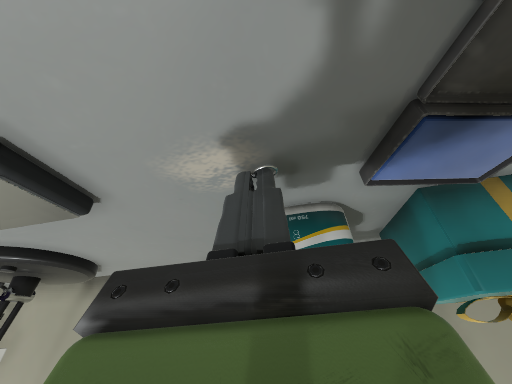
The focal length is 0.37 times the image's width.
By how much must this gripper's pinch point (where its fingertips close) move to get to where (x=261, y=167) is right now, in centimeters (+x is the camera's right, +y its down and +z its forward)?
(0.3, -1.2, -1.6)

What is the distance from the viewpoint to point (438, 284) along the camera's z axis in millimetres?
200

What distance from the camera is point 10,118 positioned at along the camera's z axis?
0.392 feet

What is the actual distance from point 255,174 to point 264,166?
0.010m

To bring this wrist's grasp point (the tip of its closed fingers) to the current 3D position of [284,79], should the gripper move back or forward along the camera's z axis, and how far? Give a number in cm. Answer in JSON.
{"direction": "back", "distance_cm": 4.2}

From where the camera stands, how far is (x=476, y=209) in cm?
19.3

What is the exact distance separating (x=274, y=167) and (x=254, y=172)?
1.4cm

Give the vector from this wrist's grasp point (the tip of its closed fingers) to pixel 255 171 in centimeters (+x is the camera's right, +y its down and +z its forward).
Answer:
(-0.1, -1.0, -1.3)

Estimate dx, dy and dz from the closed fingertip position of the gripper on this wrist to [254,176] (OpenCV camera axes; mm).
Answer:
(-2, -7, -9)

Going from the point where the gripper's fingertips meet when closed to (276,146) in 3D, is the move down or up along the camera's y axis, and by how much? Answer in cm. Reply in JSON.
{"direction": "up", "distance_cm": 3.0}

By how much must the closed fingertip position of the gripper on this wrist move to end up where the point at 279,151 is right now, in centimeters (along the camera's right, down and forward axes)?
(1.7, -2.7, 0.3)

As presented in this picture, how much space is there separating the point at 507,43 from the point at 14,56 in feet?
0.768

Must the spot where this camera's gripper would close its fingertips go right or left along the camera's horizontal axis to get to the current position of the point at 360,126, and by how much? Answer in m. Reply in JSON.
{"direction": "right", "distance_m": 0.071}

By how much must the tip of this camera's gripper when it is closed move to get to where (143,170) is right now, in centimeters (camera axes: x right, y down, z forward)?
(-9.1, -1.3, 1.1)

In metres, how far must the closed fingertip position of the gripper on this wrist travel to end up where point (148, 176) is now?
0.092

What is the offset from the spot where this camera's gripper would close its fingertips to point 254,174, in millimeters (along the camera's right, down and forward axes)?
(-2, -8, -10)

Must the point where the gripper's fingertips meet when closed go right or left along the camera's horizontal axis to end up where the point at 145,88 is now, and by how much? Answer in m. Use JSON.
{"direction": "left", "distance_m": 0.060}

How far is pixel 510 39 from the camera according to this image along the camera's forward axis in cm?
10.0

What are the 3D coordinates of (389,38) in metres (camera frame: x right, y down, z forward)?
(0.064, -0.073, 0.098)

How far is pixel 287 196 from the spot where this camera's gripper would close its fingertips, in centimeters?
6.7
